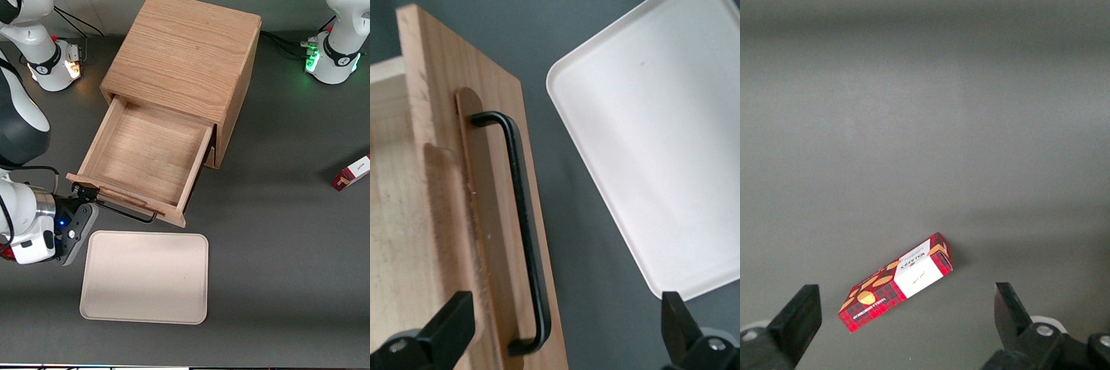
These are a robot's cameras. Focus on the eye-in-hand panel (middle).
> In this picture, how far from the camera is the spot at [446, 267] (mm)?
193 mm.
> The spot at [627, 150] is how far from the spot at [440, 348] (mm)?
It's about 374 mm.
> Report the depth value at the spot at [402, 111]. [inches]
12.4 in or so.
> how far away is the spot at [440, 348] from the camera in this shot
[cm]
11.2 cm from the camera.
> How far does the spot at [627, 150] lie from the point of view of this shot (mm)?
Somewhere near 443 mm.
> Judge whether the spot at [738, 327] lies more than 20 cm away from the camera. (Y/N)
Y
